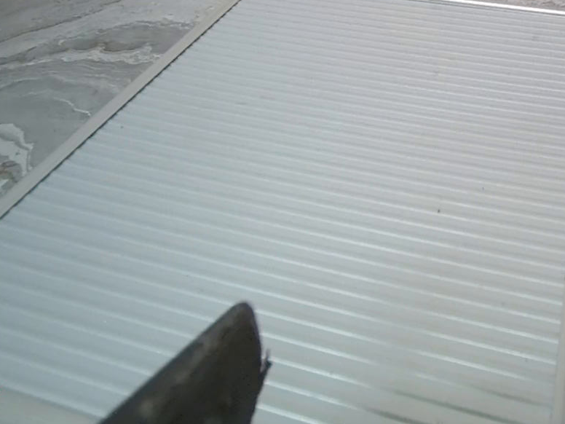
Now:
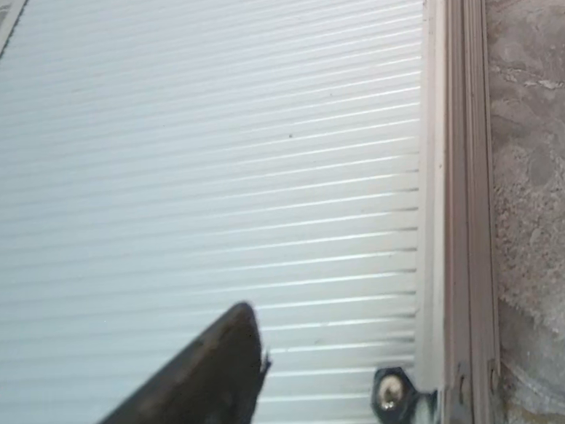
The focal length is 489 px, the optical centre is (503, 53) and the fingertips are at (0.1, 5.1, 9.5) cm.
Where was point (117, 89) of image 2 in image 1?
[279, 115]
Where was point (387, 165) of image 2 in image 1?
[533, 270]
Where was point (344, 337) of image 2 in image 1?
out of view
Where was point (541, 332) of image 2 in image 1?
out of view
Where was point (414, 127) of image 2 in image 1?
[564, 244]
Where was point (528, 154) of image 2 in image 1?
out of view
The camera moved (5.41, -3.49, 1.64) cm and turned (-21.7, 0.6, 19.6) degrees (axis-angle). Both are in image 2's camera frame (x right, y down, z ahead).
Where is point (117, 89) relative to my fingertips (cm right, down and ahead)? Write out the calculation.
In image 1: (279, 115)
Lens distortion: small
Without the rotation = (279, 115) rotated by (21.7, -0.6, -19.6) degrees = (276, 4)
Parallax in x = 276 - 117 = 159 px
Pixels from centre = 276 - 503 = -227 px
Depth = (focal length * move right - pixels from centre * move ahead) / parallax = (489 * 5.41 - (-227) * 1.64) / 159 = (2645.49 - (-372.28)) / 159 = 3017.77 / 159 = 19.0 cm
Right of the camera = (x - centre x) * depth / focal length = (117 - 503) * 19.0 / 489 = -15.0 cm
Down from the camera = (y - centre y) * depth / focal length = (89 - 53) * 19.0 / 489 = 1.4 cm
Offset = (right, down, depth) - fingertips = (-15.0, 1.4, 19.0) - (0.1, 5.1, 9.5) = (-15.1, -3.7, 9.5) cm
Between the fingers? no
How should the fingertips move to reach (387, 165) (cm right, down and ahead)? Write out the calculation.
In image 1: (533, 270)
Lens distortion: small
Without the rotation = (533, 270) rotated by (21.7, -0.6, -19.6) degrees = (561, 56)
Parallax in x = 561 - 387 = 174 px
Pixels from centre = 561 - 503 = 58 px
Depth = (focal length * move right - pixels from centre * move ahead) / parallax = (489 * 5.41 - 58 * 1.64) / 174 = (2645.49 - 95.12) / 174 = 2550.37 / 174 = 14.7 cm
Right of the camera: about -3.5 cm
Down from the camera: about 3.1 cm
Offset = (right, down, depth) - fingertips = (-3.5, 3.1, 14.7) - (0.1, 5.1, 9.5) = (-3.6, -2.0, 5.2) cm
Between the fingers? no
